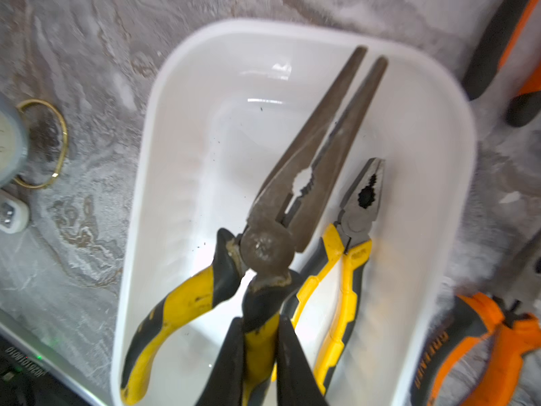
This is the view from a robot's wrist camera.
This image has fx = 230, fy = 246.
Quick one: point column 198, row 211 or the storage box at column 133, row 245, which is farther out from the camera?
point column 198, row 211
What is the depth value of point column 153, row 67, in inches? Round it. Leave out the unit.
7
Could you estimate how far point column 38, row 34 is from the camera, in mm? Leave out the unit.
185
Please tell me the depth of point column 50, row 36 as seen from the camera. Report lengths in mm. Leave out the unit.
184
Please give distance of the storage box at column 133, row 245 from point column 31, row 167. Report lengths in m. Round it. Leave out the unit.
0.17
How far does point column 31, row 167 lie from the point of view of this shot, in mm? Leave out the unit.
198
